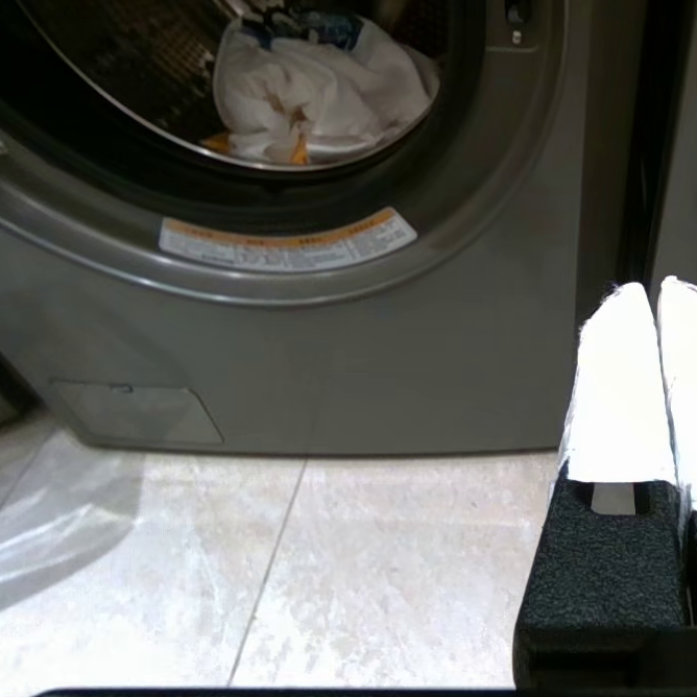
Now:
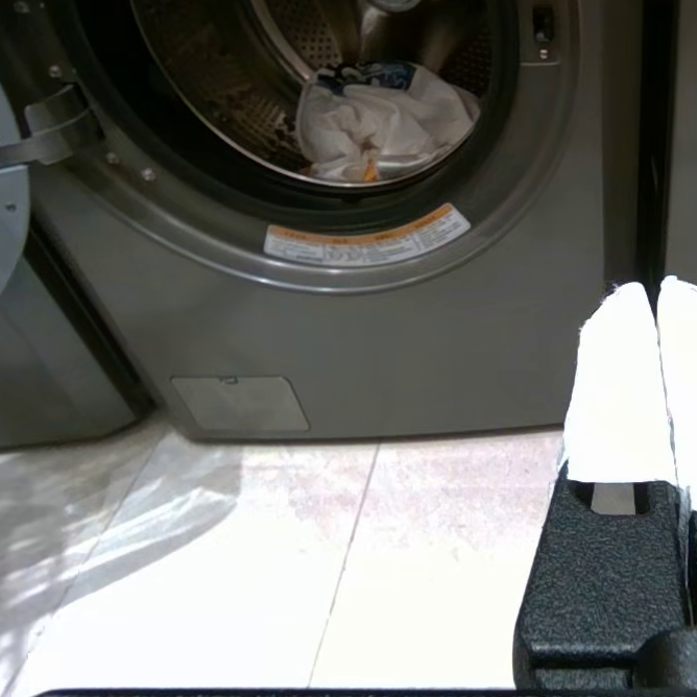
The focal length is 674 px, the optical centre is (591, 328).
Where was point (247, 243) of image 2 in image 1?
[136, 237]
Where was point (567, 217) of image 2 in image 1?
[535, 237]
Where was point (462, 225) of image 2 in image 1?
[407, 235]
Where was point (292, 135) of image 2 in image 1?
[209, 89]
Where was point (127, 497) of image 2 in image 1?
[0, 512]
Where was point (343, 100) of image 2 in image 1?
[271, 57]
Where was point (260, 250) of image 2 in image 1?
[153, 246]
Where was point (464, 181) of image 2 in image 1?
[412, 181]
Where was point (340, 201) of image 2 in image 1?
[259, 190]
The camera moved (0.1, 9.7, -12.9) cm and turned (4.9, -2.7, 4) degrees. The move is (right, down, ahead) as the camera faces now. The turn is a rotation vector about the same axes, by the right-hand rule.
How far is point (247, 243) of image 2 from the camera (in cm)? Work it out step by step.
Same point in image 1: (136, 237)
Lens distortion: small
Without the rotation = (136, 237) rotated by (-4.9, 2.7, -4) degrees = (180, 327)
Disparity in y = 327 - 243 = 84 px
Pixels from centre = 327 - 328 = -1 px
Depth = (focal length · move down - pixels from centre · move ahead) / disparity = (674 · 9.7 - (-1) · (-12.9)) / 84 = (6537.8 - 12.9) / 84 = 6524.9 / 84 = 77.7 cm
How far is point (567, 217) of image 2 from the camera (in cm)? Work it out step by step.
Same point in image 1: (535, 237)
Lens distortion: small
Without the rotation = (535, 237) rotated by (-4.9, 2.7, -4) degrees = (563, 298)
Disparity in y = 298 - 217 = 81 px
Pixels from centre = 298 - 328 = -30 px
Depth = (focal length · move down - pixels from centre · move ahead) / disparity = (674 · 9.7 - (-30) · (-12.9)) / 81 = (6537.8 - 387) / 81 = 6150.8 / 81 = 75.9 cm
